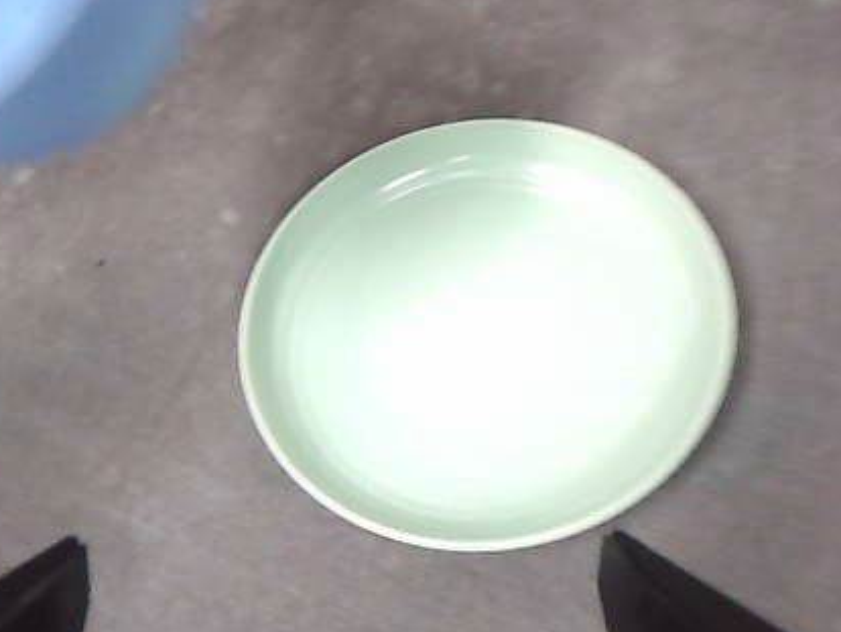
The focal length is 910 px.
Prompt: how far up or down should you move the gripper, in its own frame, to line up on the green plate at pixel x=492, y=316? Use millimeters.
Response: Down by 61 mm.

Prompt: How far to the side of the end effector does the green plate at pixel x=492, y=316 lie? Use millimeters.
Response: Right by 65 mm.

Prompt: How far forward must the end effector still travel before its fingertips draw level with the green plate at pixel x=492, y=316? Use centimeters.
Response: 27.4 cm.

